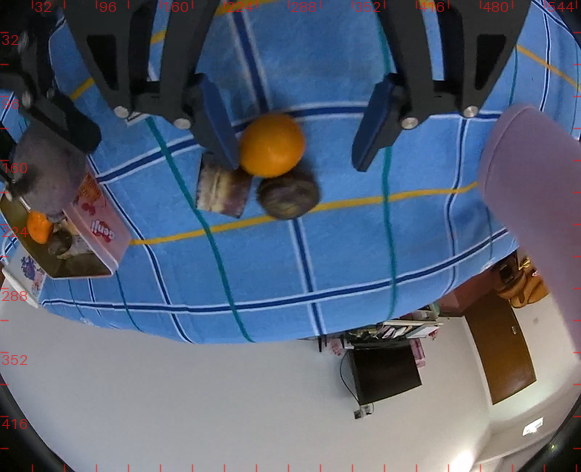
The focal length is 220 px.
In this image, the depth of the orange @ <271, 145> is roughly 4.4 in.
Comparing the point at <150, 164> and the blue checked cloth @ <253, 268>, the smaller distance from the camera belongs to the point at <150, 164>.
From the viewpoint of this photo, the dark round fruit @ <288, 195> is 5.6 in away.
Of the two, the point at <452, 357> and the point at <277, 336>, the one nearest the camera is the point at <277, 336>.
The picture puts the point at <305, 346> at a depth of 53.6 in.
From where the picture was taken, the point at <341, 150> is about 5.8 in away.
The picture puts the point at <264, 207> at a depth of 5.8 in.
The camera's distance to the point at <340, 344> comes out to 50.7 in.
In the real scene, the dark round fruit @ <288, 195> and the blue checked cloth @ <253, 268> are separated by 3.4 in, point to point.
